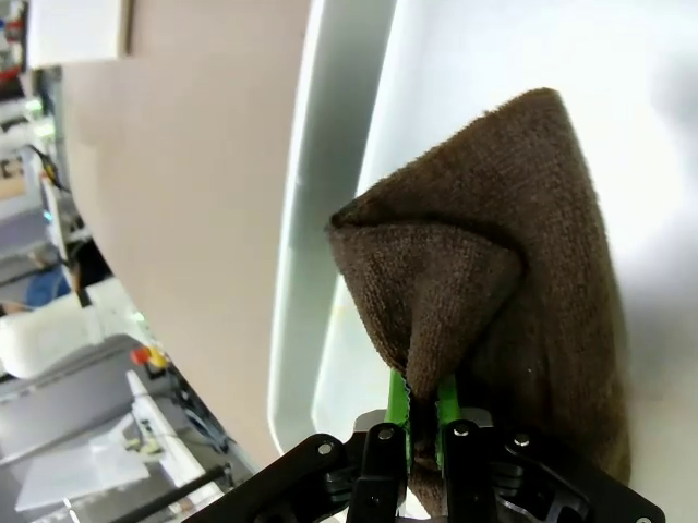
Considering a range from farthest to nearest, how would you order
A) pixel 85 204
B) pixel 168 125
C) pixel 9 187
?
pixel 9 187 → pixel 85 204 → pixel 168 125

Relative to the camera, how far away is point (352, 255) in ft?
0.424

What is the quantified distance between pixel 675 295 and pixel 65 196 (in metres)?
2.358

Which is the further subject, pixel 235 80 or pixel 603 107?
pixel 235 80

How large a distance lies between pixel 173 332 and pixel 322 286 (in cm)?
28.2

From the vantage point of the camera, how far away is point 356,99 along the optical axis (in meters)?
0.139

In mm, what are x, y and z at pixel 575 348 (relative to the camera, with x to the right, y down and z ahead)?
(71, 23, 105)

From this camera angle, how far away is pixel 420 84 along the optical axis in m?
0.124

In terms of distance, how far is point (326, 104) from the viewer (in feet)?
0.448

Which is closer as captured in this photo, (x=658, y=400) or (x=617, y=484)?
(x=617, y=484)

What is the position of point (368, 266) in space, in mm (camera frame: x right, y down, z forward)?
(8, -2, 127)

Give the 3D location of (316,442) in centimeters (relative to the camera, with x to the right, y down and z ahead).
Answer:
(-0.7, 4.5, 9.8)

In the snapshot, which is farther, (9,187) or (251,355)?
(9,187)

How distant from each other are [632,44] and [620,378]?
3.97 inches

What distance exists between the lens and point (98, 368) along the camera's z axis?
108.08 inches

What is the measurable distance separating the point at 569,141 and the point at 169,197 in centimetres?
29.1

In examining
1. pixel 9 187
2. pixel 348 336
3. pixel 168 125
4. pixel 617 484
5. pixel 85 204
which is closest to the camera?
pixel 617 484

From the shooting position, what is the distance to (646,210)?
87mm

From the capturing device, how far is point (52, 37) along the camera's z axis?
24.6cm

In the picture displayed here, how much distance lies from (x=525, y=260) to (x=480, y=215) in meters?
0.019

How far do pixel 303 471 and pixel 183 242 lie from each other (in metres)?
0.258

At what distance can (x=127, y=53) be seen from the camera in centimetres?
29.6

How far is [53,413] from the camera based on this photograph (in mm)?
2416
